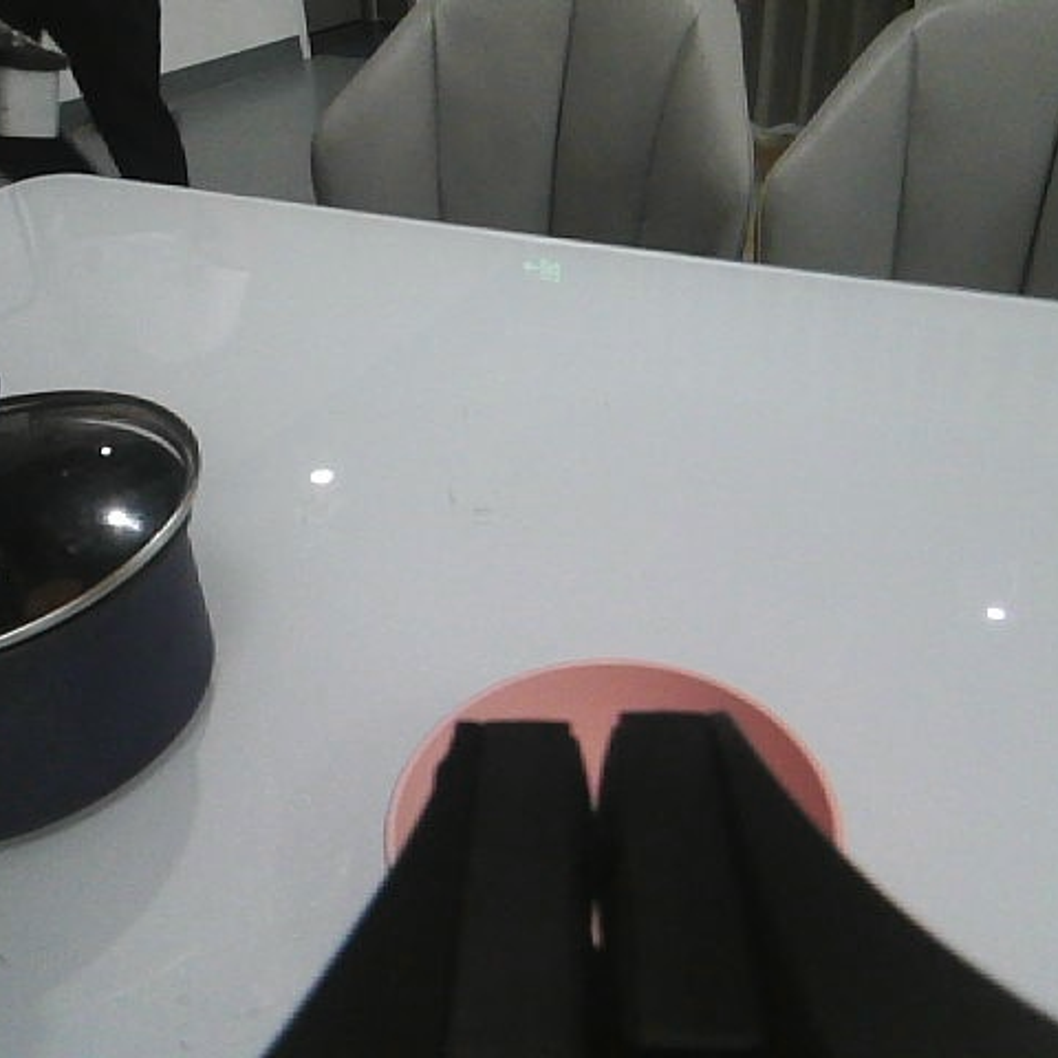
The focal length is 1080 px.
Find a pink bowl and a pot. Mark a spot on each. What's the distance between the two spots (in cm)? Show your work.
Pink bowl: at (587, 695), depth ≈ 38.0 cm
Pot: at (42, 638), depth ≈ 35.1 cm
Gap in the image plane ≈ 17.7 cm
Depth gap = 38.0 - 35.1 = 2.9 cm
Straight-line distance = √(gap in the image plane² + depth gap²) = √(17.7² + 2.9²) = 17.9 cm
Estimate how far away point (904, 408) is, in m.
0.657
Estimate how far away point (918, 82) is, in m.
1.021
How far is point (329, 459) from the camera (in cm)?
61.6
